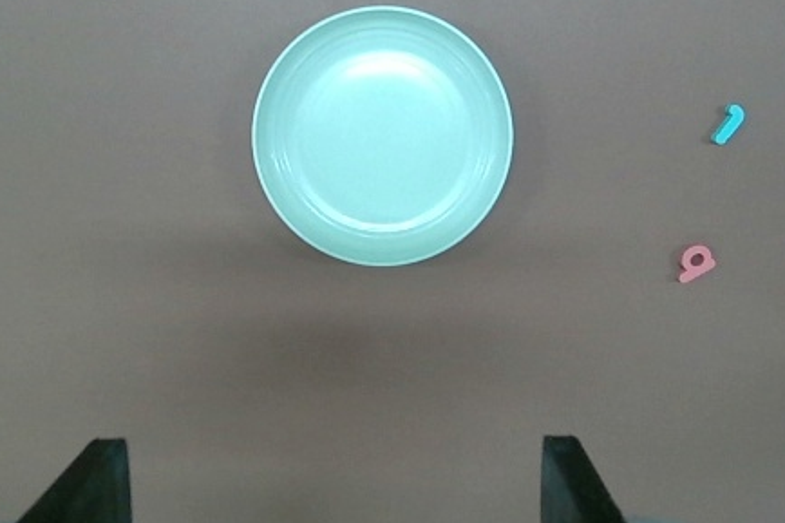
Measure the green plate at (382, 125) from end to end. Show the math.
Physical span ≈ 19.7 cm
Edge pixels: (254, 136), (512, 136)
Span in the image = 512 - 254 = 258 px
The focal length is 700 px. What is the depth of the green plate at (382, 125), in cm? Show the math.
Distance = focal length × physical span / span in the image = 700 × 19.7 / 258 = 53.4 cm
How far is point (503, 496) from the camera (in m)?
0.604
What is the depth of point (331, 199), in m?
0.556
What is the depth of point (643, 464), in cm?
60.2
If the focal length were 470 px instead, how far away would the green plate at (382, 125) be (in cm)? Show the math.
Distance = focal length × physical span / span in the image = 470 × 19.7 / 258 = 35.9 cm
